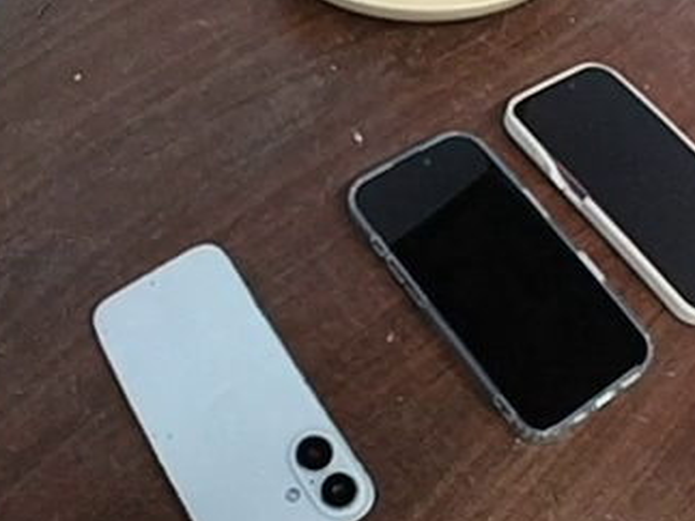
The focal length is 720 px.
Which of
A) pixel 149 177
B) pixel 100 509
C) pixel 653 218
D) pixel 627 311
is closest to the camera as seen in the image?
pixel 100 509

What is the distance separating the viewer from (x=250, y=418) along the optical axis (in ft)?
0.960

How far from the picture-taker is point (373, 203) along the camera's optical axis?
1.113 ft

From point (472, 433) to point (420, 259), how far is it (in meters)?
0.081

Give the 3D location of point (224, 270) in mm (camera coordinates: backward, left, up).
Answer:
(-329, 56, -4)

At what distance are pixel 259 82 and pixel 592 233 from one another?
19.7cm

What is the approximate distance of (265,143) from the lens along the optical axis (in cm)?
37.4

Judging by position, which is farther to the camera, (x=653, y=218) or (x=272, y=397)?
(x=653, y=218)

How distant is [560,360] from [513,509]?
6.7 centimetres

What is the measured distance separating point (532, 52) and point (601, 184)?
106 millimetres

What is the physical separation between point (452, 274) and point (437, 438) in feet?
0.241

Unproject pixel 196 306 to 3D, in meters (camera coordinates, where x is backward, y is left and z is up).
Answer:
(-0.320, 0.067, -0.020)

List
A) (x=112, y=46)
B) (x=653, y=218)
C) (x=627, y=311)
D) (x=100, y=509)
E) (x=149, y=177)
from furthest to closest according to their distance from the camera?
(x=112, y=46) → (x=149, y=177) → (x=653, y=218) → (x=627, y=311) → (x=100, y=509)

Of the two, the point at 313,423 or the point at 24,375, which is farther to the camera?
the point at 24,375

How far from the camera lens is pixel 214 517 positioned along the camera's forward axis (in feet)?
0.895

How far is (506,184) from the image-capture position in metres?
0.340

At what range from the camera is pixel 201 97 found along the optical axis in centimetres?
39.3

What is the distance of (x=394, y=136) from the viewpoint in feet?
1.219

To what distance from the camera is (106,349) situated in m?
0.313

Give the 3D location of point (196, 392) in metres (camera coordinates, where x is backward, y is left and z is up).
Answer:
(-0.300, 0.064, -0.055)

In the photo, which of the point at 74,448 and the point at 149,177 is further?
the point at 149,177

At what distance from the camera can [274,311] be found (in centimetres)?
32.5

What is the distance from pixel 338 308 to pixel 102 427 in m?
0.118
